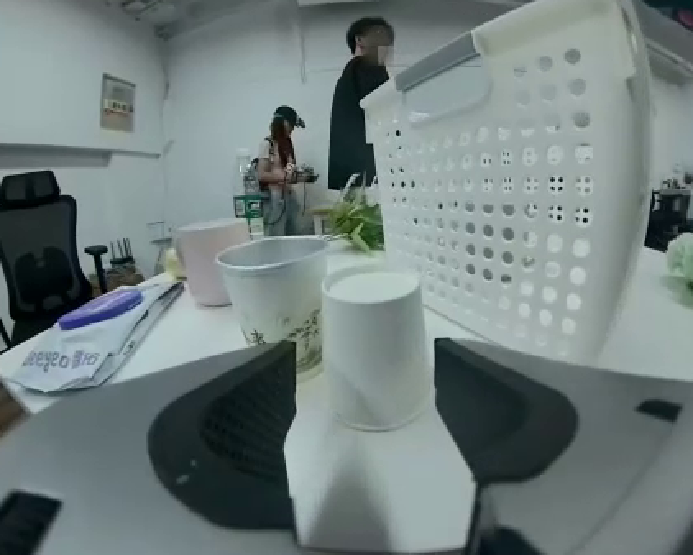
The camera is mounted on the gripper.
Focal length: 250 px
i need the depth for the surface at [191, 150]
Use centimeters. 233.3 centimeters.
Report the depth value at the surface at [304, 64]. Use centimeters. 196.4 centimeters.
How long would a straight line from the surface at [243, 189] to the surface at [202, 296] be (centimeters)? 32.9 centimeters.
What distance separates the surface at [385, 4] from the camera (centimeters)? 163.0 centimeters.
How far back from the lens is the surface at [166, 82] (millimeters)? 2038 millimeters.
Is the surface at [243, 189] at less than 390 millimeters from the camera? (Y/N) N.
